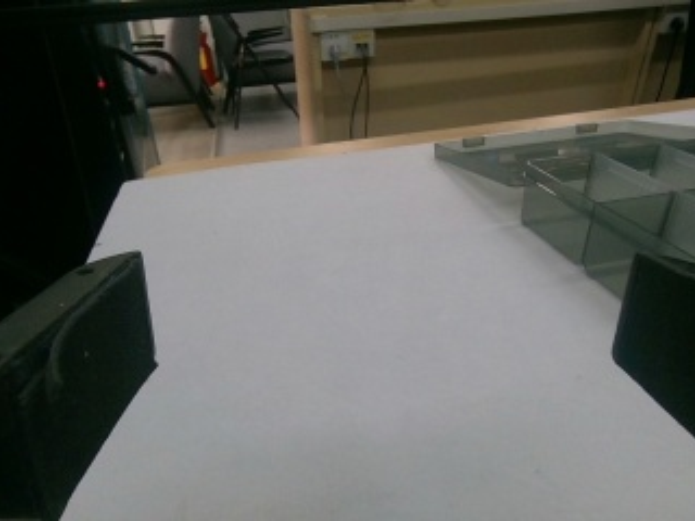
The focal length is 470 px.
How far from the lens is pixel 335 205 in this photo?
0.354 meters

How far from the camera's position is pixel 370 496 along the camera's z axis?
0.514 feet

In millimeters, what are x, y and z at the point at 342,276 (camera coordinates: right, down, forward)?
(-3, 9, 271)

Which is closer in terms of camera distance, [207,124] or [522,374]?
[522,374]

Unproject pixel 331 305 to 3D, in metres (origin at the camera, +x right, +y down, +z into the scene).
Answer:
(-0.009, 0.023, 0.248)

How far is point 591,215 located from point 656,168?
4.13 inches

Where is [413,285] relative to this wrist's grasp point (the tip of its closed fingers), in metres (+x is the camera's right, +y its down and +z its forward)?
(0.030, 0.012, 0.150)

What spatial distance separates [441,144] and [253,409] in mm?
324

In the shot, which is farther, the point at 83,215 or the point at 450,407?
the point at 83,215

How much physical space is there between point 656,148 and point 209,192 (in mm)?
325

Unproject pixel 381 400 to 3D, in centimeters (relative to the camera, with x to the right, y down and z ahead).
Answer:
(1.3, 5.7, 19.2)

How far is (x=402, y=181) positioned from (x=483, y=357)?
0.209 metres

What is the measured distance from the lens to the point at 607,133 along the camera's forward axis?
45.2 cm

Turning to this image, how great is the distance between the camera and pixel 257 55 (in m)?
2.756

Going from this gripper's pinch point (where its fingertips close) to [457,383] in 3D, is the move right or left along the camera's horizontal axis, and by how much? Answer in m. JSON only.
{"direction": "right", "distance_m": 0.039}

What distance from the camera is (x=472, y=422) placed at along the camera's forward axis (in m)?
0.181

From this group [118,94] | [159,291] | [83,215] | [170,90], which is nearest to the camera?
[159,291]

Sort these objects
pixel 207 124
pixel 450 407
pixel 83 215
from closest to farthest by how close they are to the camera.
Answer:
pixel 450 407 → pixel 83 215 → pixel 207 124

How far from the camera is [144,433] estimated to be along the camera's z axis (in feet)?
0.592

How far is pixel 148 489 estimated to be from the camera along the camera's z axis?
16.0 cm

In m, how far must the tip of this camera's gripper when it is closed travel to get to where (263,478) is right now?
0.096

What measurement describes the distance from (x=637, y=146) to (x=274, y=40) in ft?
9.144

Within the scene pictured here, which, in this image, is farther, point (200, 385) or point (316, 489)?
point (200, 385)

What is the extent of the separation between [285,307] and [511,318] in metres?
0.114

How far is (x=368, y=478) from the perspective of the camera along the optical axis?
162 millimetres

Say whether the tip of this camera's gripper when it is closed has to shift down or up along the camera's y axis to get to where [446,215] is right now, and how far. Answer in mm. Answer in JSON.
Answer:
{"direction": "up", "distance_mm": 33}

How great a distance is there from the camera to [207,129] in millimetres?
2919
